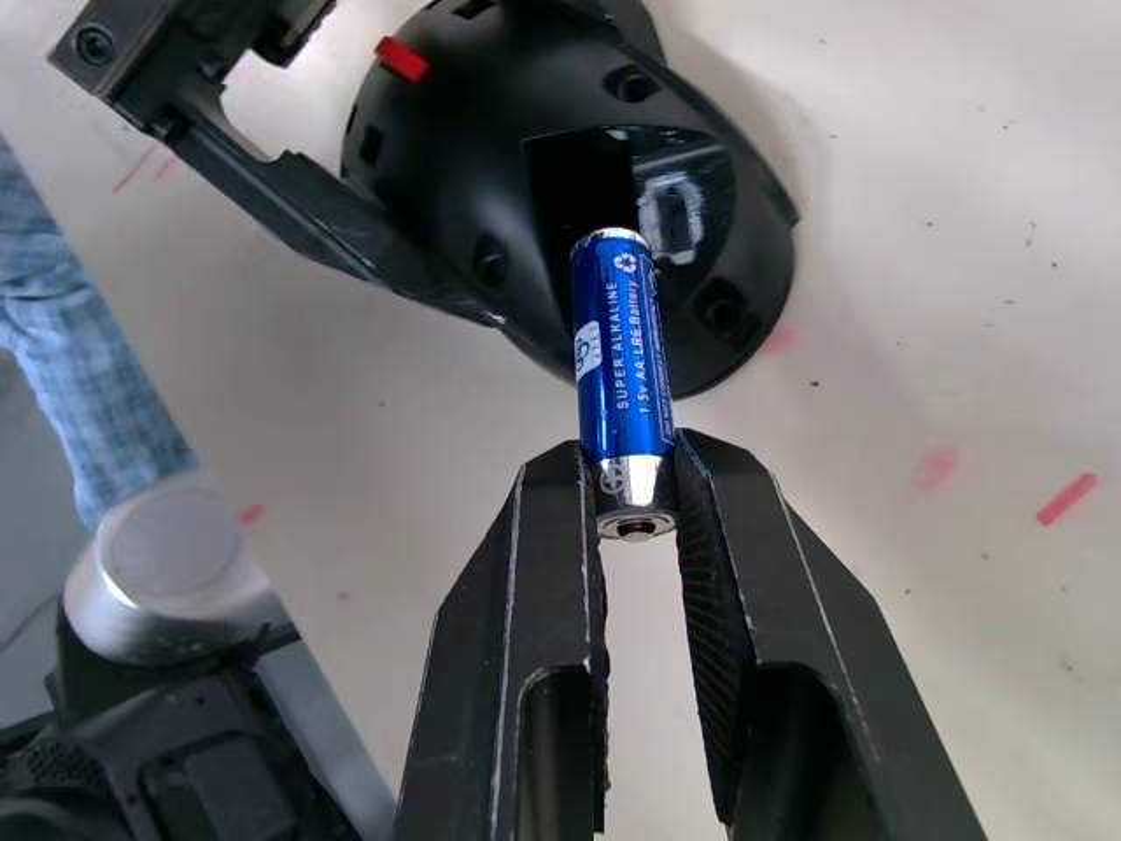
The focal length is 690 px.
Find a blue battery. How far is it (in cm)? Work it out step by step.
Position in the image: (619, 351)
Edges: (576, 386), (669, 378)
Size in pixels = sqrt((669 - 576)^2 + (386 - 378)^2) = 93 px
Physical size ≈ 1.4 cm
Depth = focal length * physical size / size in pixels = 690 * 1.4 / 93 = 10.4 cm
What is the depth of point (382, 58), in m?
0.138
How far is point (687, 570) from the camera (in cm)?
8.6
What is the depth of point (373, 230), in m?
0.131
